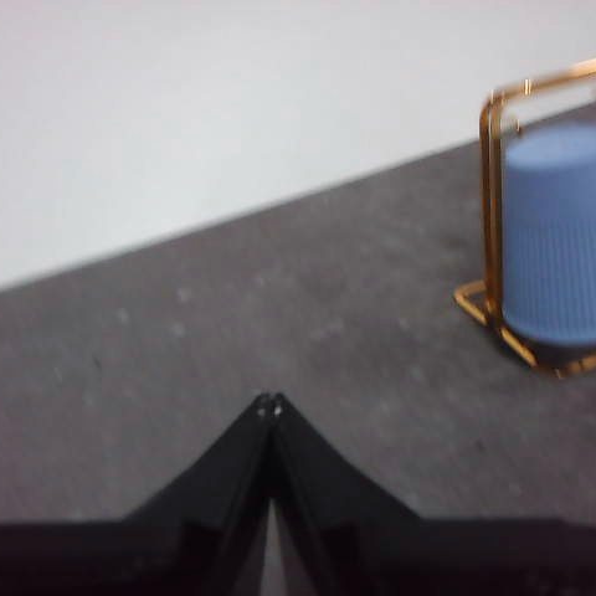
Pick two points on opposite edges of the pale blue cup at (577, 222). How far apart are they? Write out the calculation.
Physical size ≈ 12.7 cm
Endpoints: (577, 123), (577, 345)
Apparent size = 345 − 123 = 222 px
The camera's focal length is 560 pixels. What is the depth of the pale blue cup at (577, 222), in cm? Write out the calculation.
Depth = focal length × physical size / apparent size = 560 × 12.7 / 222 = 32.0 cm
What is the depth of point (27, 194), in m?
0.69
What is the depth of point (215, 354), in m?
0.48
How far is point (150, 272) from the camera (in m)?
0.67
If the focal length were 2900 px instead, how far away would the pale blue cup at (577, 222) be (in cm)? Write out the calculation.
Depth = focal length × physical size / apparent size = 2900 × 12.7 / 222 = 165.9 cm
